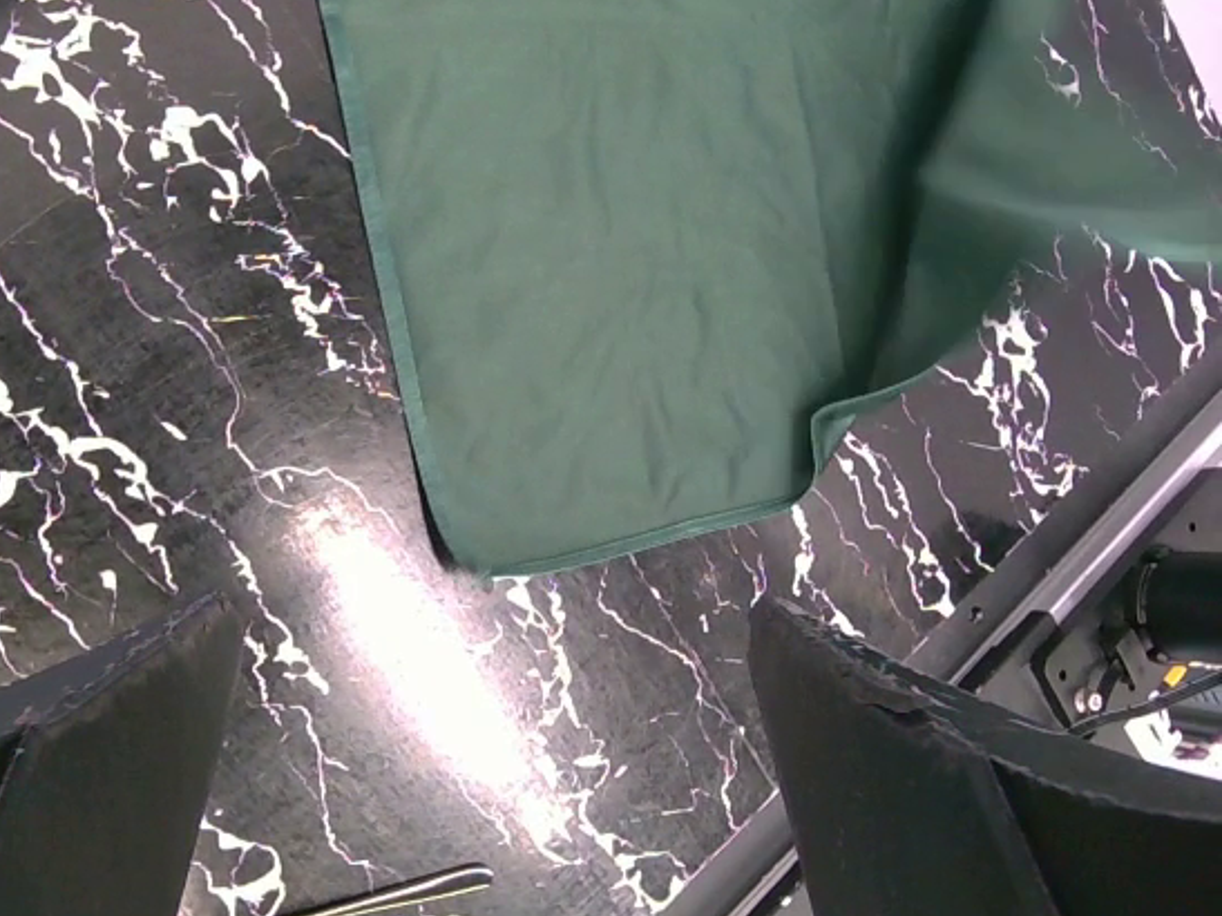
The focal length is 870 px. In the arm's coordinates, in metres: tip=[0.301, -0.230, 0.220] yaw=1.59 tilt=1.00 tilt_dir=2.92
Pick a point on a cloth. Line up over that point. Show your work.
Cloth: at (689, 202)
Where the gripper would land: (312, 593)
Offset right in the image ≈ 0.168 m
Offset up in the image ≈ 0.187 m
Image right, in the arm's axes = (cos(yaw), sin(yaw)) = (cos(1.59), sin(1.59)) = (-0.019, 1.000)
Image up, in the arm's axes = (-sin(yaw), cos(yaw)) = (-1.000, -0.019)
Move = offset right × image right + offset up × image up = 0.168 × (-0.019, 1.000) + 0.187 × (-1.000, -0.019) = (-0.190, 0.164) m
Target = tip + move = (0.301, -0.230) + (-0.190, 0.164) = (0.111, -0.066) m
Distance to move = √((-0.190)² + 0.164²) = 0.251 m
Lined up before the move (within 0.02 m)? 0.251 ≥ 0.02, so no
